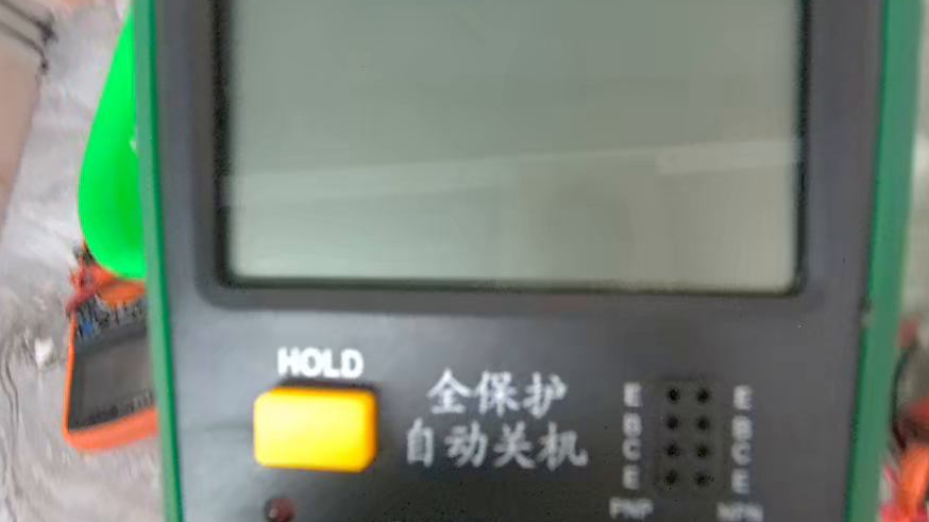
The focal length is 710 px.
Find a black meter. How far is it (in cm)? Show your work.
Position in the image: (527, 49)
Endpoints: (154, 323), (897, 279)
Size in the image = √((897 - 154)² + (323 - 279)²) = 744 px
Real size ≈ 8.0 cm
Distance = focal length × real size / size in the image = 710 × 8.0 / 744 = 7.6 cm
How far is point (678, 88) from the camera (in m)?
0.07
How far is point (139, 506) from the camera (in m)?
0.43
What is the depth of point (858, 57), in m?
0.07
